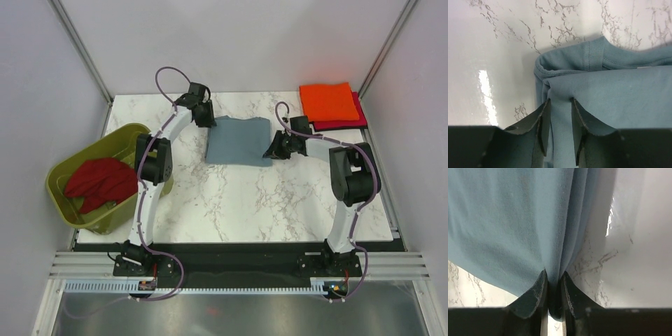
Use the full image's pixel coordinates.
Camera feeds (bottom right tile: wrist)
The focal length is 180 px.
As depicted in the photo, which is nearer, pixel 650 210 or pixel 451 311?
pixel 451 311

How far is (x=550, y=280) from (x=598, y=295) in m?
0.043

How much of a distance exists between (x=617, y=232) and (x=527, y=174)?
0.086 metres

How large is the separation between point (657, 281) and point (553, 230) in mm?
79

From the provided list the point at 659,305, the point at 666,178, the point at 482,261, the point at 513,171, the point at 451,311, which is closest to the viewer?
the point at 451,311

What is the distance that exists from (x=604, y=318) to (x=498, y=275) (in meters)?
0.191

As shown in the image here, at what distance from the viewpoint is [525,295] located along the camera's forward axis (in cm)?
9.5

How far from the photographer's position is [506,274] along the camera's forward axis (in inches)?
7.79

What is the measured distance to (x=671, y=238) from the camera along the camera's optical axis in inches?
4.17

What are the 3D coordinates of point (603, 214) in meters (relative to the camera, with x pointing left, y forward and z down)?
(-0.030, 0.125, -0.026)

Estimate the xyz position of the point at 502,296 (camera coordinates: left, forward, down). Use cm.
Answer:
(8.0, 24.7, 6.2)

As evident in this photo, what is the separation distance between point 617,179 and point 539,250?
0.268ft

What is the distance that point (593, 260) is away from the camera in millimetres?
143

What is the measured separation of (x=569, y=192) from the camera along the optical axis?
0.401ft

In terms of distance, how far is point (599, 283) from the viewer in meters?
0.146

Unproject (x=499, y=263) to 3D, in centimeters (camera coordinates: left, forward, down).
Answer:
(6.7, 19.9, 1.3)

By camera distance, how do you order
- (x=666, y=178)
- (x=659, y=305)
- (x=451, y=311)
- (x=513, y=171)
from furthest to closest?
(x=513, y=171), (x=659, y=305), (x=666, y=178), (x=451, y=311)

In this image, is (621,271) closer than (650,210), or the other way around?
(650,210)

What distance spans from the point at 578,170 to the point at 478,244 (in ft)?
0.510

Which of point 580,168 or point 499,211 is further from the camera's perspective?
point 499,211

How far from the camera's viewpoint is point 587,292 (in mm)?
157

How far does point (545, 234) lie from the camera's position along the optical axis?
14.0 cm

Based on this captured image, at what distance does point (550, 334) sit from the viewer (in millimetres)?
209
